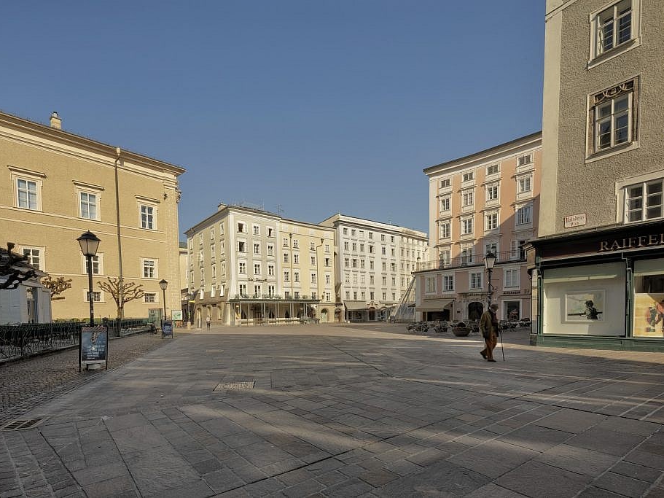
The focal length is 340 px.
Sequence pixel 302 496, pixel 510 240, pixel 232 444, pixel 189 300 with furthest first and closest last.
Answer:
pixel 189 300 → pixel 510 240 → pixel 232 444 → pixel 302 496

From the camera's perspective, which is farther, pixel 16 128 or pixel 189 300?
pixel 189 300

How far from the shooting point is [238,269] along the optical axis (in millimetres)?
47030

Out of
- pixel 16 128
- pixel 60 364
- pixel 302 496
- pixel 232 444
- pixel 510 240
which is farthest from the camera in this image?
pixel 510 240

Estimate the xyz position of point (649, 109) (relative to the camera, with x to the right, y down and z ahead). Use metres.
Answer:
(12.30, -5.44, 13.65)

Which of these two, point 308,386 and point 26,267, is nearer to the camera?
point 308,386

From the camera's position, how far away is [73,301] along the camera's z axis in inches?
1184

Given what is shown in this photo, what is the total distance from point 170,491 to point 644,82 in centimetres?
1949

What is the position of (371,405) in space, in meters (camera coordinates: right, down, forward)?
(0.68, 2.76, 6.04)

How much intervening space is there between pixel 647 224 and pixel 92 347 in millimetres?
19665

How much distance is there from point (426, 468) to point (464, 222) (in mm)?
40950

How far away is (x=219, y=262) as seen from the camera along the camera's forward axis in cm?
4953

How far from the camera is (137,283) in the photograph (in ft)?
113

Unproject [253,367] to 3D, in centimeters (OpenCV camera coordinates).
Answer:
(-240, 357, 1030)

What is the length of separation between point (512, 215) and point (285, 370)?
117 ft

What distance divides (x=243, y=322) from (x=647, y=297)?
41.5 metres

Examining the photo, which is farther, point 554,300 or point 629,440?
point 554,300

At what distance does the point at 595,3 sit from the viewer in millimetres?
15297

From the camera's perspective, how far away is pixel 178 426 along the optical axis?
16.5ft

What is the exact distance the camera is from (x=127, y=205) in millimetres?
34734

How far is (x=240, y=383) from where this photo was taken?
7.92m

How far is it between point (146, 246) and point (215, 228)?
15.4 m

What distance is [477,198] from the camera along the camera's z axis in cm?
4046
